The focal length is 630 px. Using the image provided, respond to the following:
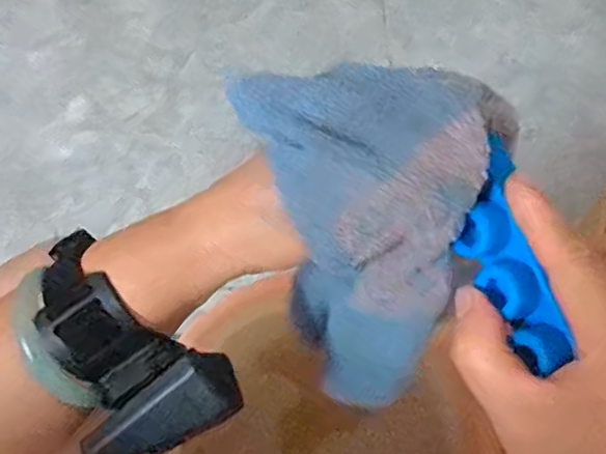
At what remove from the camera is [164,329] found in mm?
271

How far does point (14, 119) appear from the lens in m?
0.868

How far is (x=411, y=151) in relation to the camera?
0.788ft

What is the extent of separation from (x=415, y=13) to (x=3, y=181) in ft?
2.142

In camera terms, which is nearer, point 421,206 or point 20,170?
point 421,206

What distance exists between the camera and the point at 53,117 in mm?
878

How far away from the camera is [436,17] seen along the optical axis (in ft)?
3.185

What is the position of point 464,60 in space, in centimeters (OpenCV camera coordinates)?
(23.9, -24.7, 93.5)

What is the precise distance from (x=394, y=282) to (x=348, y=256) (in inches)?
1.38

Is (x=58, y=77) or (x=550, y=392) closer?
(x=550, y=392)

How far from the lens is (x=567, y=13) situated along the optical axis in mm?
973

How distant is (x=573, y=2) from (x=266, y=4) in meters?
0.482

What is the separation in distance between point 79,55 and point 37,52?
0.058 meters

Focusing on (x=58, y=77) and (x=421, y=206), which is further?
(x=58, y=77)

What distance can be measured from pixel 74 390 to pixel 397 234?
0.154 meters

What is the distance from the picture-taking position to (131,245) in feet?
0.871

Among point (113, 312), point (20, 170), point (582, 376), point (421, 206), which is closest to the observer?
point (582, 376)

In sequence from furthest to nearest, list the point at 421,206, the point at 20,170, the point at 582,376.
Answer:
the point at 20,170 > the point at 421,206 > the point at 582,376

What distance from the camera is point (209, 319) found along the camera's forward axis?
0.664 m

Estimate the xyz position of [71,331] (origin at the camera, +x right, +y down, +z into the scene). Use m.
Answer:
(-0.096, 0.043, 0.262)

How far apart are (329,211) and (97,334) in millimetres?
112

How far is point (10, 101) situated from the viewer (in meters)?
0.870

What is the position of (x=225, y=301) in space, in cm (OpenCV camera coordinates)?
(-8.2, 7.9, 66.9)
